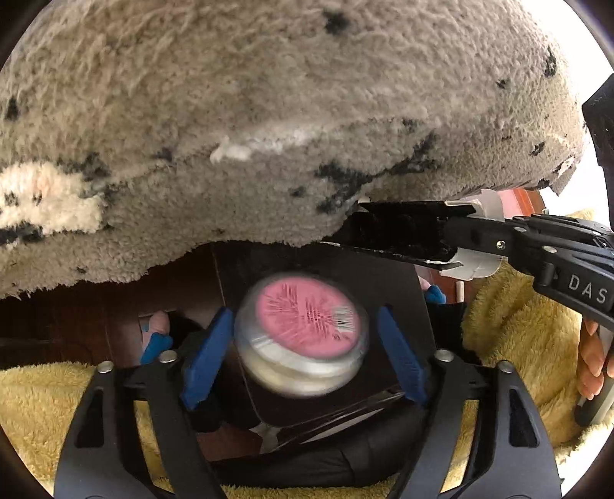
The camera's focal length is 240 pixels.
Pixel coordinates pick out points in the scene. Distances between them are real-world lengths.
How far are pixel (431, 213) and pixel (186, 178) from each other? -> approx. 13.1 cm
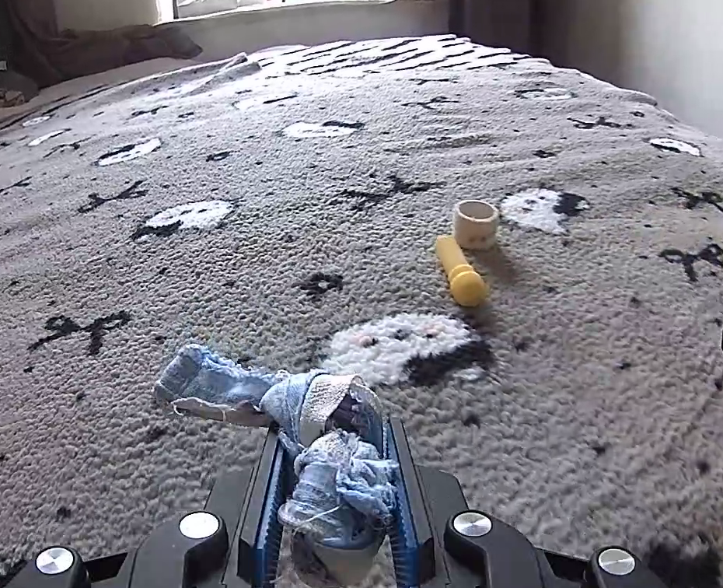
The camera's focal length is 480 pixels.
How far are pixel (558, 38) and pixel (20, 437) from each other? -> approx. 204.6 cm
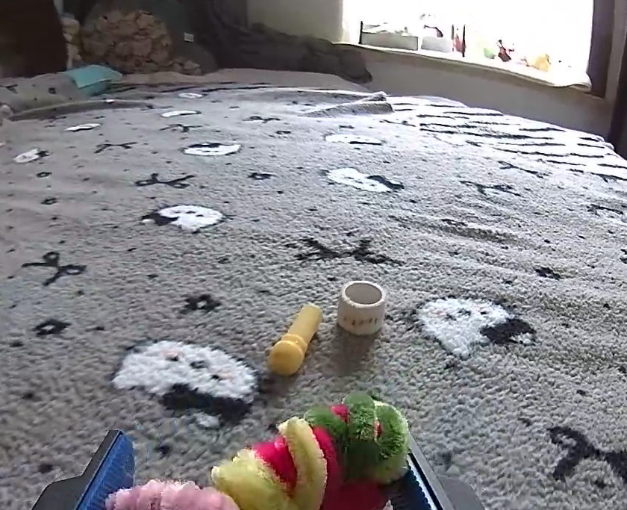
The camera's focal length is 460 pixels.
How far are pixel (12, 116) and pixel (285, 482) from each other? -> approx. 125.3 cm
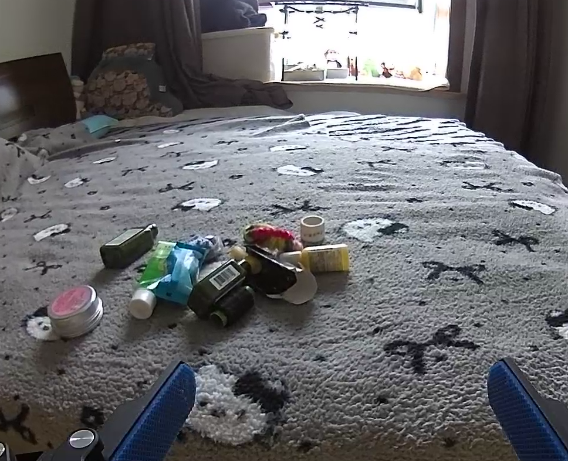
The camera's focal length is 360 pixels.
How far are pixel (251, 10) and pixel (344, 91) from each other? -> approx. 77.8 cm
